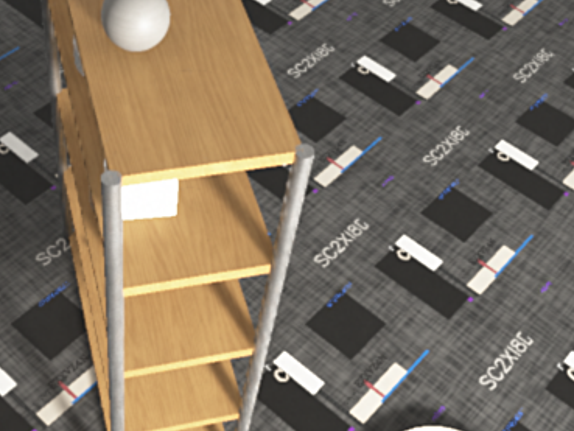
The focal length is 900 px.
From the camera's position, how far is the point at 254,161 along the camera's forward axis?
696 mm

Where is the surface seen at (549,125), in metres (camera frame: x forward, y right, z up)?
(1.674, 0.470, 0.161)

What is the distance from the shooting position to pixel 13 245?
1342 millimetres

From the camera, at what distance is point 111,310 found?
2.574ft

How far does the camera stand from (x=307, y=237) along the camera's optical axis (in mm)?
1433

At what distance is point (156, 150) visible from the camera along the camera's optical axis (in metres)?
0.684

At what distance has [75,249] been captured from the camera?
133.9 centimetres

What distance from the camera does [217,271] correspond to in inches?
31.60

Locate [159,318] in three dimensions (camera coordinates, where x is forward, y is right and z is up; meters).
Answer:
(0.936, -0.135, -0.109)

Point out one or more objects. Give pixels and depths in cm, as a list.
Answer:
- ball (136, 16): 71.0 cm

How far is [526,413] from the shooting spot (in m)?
1.287
